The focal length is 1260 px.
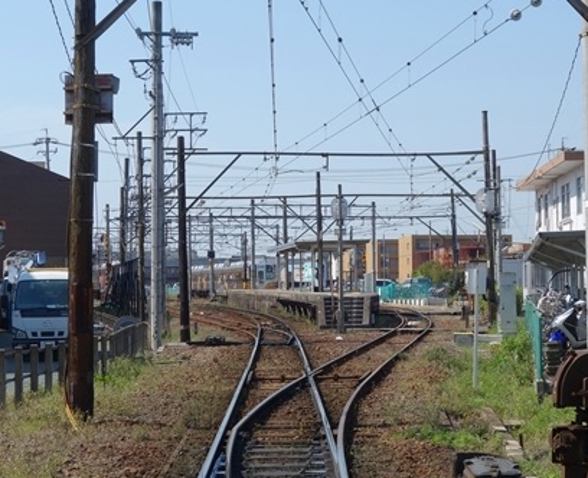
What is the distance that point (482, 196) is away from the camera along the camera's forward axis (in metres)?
34.0

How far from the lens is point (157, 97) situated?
32761mm

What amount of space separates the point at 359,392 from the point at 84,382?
552 cm

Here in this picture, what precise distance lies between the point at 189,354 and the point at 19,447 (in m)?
17.9

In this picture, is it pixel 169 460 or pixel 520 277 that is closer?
pixel 169 460

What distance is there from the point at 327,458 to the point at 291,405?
5.77 m

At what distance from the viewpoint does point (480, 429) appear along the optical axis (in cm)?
1567

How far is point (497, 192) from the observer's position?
38.5 metres

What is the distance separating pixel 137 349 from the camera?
103ft

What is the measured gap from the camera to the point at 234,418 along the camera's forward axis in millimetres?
17373

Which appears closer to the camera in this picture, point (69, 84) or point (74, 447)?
point (74, 447)

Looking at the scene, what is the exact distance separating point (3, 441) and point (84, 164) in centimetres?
363

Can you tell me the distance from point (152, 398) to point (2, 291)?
84.6 feet

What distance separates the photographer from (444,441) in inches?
580

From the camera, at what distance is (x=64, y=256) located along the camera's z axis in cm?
7062

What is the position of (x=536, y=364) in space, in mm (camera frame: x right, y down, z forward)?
(3625, 1883, 18680)

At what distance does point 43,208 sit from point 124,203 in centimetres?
717

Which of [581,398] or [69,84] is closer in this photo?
[581,398]

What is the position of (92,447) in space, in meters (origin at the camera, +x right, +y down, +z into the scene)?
(-2.29, 2.37, 14.34)

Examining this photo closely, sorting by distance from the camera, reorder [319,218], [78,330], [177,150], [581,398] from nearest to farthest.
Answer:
1. [581,398]
2. [78,330]
3. [177,150]
4. [319,218]

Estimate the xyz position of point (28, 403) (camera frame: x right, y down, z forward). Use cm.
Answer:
(-393, 244, 1865)

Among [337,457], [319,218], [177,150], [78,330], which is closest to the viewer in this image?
[337,457]

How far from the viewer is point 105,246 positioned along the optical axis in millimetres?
77346
